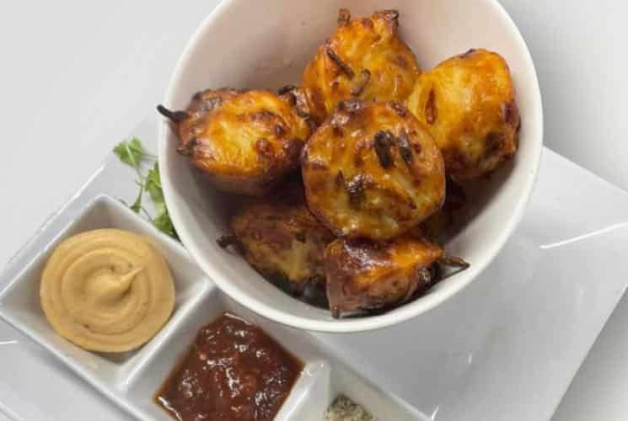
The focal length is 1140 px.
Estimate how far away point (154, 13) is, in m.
0.541
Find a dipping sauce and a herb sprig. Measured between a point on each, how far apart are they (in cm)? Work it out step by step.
Dipping sauce: at (107, 290), depth ≈ 43.7 cm
Herb sprig: at (147, 183), depth ≈ 47.3 cm
Gap in the image plane ≈ 4.3 cm
Depth gap = 47.3 - 43.7 = 3.6 cm
Distance = √(gap in the image plane² + depth gap²) = √(4.3² + 3.6²) = 5.6 cm
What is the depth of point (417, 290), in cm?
34.7
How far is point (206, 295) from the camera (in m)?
0.452
